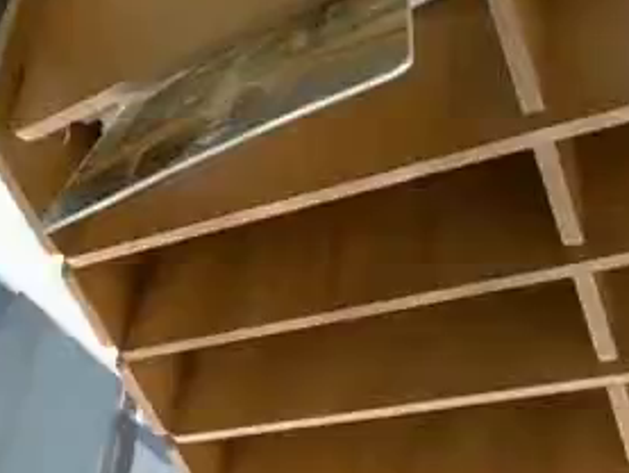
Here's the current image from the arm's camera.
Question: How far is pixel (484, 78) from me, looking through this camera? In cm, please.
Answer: It's 17.9cm away.

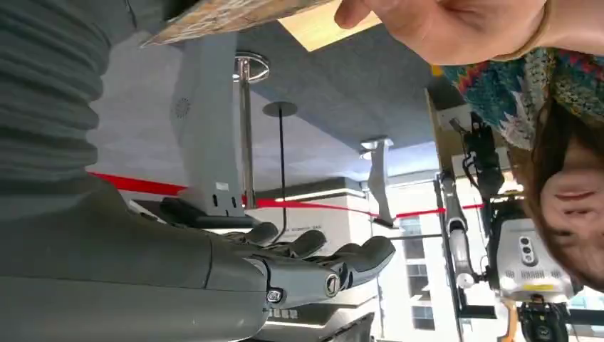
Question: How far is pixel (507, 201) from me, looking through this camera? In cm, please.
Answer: It's 167.0cm away.

